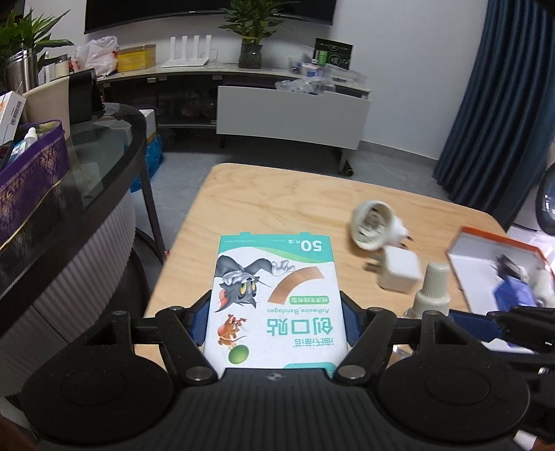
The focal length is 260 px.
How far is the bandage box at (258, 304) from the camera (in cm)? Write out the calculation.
True size ~ 6.7 cm
Endpoints: (209, 304), (341, 304)
Size in pixels = 341 - 209 = 132 px
Depth = focal length * true size / size in pixels = 260 * 6.7 / 132 = 13.2 cm
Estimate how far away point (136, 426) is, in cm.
3.7
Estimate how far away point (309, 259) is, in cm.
14.6
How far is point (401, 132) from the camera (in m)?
1.417
